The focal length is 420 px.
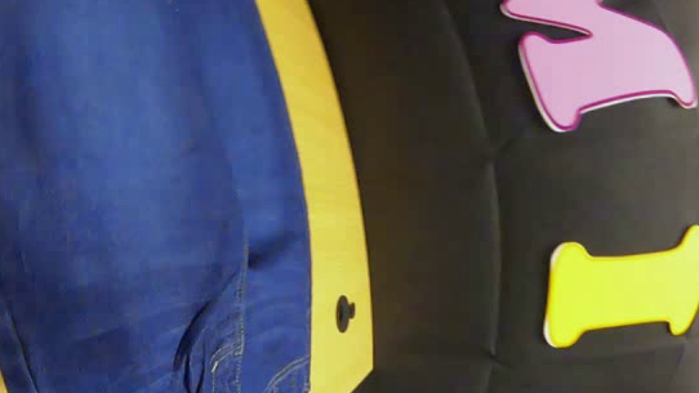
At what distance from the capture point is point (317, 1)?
663mm

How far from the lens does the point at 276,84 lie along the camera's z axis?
0.459 m

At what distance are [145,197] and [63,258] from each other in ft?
0.234

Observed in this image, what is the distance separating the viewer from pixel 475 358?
0.577 meters

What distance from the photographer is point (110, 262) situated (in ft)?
0.630

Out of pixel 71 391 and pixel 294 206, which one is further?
pixel 294 206

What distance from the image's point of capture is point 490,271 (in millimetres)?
573

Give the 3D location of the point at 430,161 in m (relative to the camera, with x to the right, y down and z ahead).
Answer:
(0.129, -0.060, 0.636)

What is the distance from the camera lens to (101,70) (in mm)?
210

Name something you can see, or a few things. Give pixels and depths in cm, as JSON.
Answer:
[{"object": "jeans", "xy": [108, 133], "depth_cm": 20.7}]

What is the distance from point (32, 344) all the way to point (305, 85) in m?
0.513

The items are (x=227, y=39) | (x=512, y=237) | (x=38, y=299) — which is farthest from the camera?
(x=512, y=237)

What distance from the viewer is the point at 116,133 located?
21.3 centimetres

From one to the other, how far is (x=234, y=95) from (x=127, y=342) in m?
0.265

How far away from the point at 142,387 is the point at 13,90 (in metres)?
0.207

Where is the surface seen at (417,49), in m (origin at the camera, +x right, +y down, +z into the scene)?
(0.127, -0.253, 0.617)

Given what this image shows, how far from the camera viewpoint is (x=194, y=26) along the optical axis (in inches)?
12.81

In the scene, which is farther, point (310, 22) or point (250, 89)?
point (310, 22)
